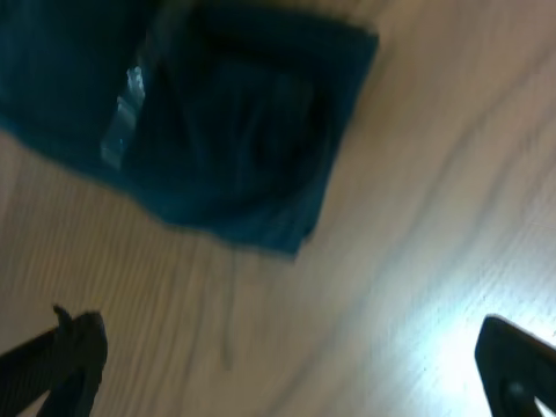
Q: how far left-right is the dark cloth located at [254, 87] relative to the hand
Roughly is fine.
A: Roughly 2 centimeters to the left.
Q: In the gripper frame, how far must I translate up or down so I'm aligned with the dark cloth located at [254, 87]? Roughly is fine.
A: Jog 5 centimeters up.
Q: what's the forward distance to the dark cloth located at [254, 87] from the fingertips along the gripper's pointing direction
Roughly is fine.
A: About 13 centimeters along the axis.
